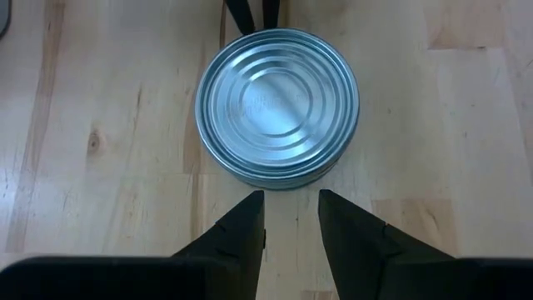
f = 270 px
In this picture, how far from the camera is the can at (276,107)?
13.3 cm
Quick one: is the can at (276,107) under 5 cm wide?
no
